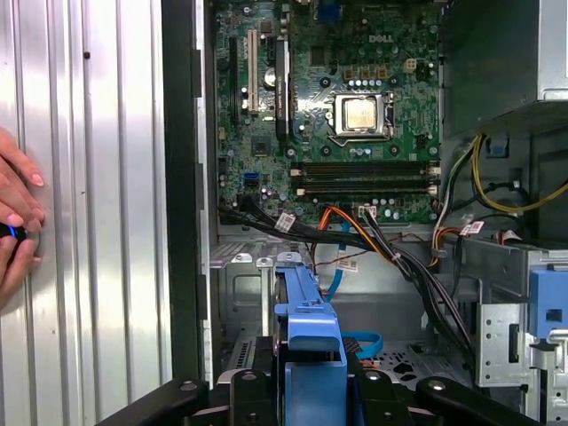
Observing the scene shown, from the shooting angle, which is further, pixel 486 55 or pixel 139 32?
pixel 139 32

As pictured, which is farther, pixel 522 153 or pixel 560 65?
pixel 522 153

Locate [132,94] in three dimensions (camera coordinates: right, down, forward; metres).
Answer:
(-0.175, -0.144, 0.408)

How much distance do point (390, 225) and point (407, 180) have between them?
5.4 cm

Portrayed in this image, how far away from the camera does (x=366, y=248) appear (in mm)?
350

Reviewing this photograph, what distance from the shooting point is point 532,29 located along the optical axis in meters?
0.254

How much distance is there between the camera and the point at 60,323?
421 millimetres

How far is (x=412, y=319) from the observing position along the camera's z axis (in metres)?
0.419

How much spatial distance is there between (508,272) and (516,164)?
19.1cm

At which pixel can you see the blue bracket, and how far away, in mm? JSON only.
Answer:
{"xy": [312, 347], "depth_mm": 120}

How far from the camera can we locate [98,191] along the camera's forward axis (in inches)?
16.36

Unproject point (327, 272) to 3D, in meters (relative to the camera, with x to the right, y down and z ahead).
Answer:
(0.047, 0.056, 0.369)

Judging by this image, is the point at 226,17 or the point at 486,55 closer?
the point at 486,55

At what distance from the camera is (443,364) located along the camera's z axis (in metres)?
0.374

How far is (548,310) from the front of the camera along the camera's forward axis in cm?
24.2

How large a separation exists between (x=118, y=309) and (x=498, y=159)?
1.576ft

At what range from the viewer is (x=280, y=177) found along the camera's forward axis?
1.287ft

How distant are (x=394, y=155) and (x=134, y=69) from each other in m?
0.315
